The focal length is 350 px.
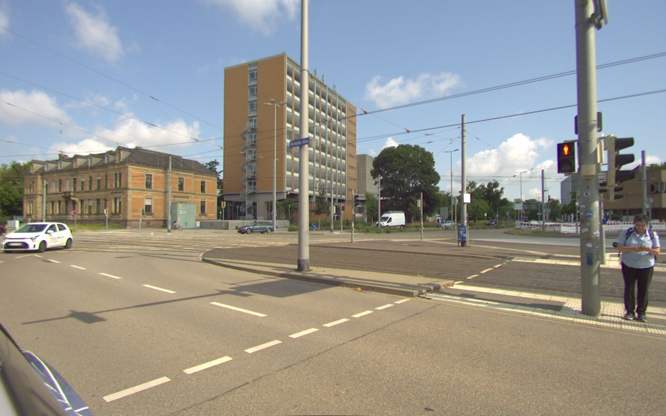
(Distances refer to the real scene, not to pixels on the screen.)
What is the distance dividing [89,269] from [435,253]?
13.6 meters

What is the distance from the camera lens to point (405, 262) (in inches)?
525

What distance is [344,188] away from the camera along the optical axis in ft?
30.5

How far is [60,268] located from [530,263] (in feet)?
54.4

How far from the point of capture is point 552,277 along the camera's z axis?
1002 cm

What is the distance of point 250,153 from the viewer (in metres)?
78.7

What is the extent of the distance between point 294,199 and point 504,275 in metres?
65.9

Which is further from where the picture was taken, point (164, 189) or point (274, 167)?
point (274, 167)

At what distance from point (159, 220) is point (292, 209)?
85.6 ft

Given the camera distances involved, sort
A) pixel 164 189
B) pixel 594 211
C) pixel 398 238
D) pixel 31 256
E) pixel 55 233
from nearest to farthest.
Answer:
pixel 31 256
pixel 55 233
pixel 398 238
pixel 594 211
pixel 164 189

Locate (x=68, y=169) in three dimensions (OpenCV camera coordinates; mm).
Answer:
(-49682, -6927, 66241)

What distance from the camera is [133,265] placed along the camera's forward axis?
1203 cm

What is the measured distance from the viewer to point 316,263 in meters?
13.0

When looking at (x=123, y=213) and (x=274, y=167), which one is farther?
(x=274, y=167)

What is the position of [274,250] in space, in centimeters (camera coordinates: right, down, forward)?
(-277, 222, 1812)

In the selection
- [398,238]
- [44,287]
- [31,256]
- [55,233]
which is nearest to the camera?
[44,287]

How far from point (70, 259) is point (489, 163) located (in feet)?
68.5

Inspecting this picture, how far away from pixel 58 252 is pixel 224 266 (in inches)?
412

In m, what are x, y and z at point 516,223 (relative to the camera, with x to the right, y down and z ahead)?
(37.30, 3.19, 68.52)

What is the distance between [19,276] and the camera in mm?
9405

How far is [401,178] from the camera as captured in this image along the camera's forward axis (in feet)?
258

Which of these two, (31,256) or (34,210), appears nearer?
(31,256)

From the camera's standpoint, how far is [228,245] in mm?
21079
